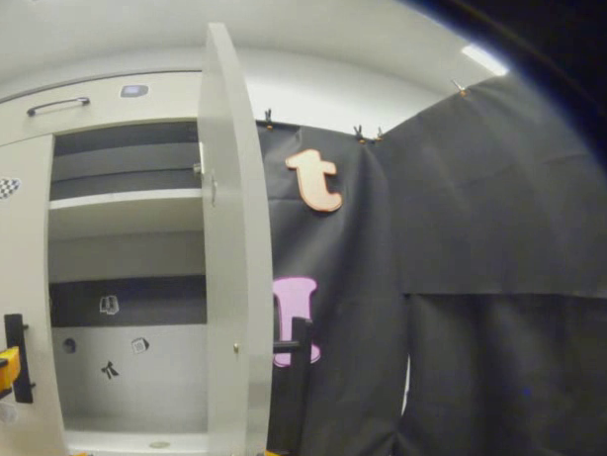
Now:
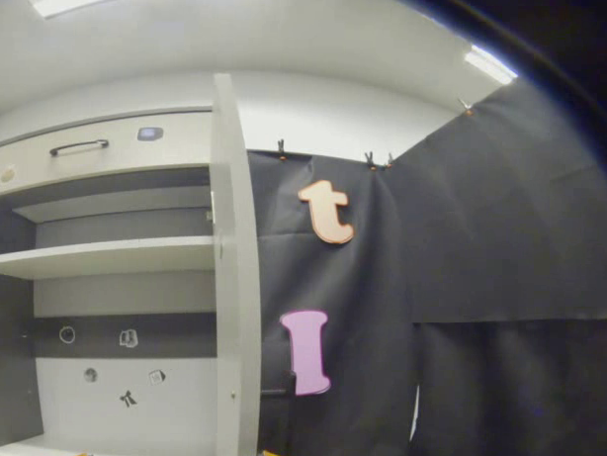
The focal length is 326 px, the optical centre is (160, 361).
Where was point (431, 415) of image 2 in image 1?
[423, 389]
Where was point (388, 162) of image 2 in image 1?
[377, 136]
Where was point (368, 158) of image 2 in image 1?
[357, 131]
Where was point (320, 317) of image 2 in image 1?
[309, 284]
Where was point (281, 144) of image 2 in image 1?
[268, 114]
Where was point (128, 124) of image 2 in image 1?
[110, 83]
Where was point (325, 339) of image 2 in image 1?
[315, 307]
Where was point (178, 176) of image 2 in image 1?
[163, 132]
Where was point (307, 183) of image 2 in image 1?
[295, 152]
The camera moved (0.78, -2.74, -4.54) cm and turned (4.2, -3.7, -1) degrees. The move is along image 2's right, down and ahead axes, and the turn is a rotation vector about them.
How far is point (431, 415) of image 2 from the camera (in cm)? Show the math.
Same point in image 1: (423, 389)
Lens distortion: too large to triangulate
Estimated depth ≈ 77.2 cm
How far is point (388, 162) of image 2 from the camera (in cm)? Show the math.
Same point in image 1: (377, 136)
Lens distortion: too large to triangulate
Estimated depth ≈ 72.4 cm
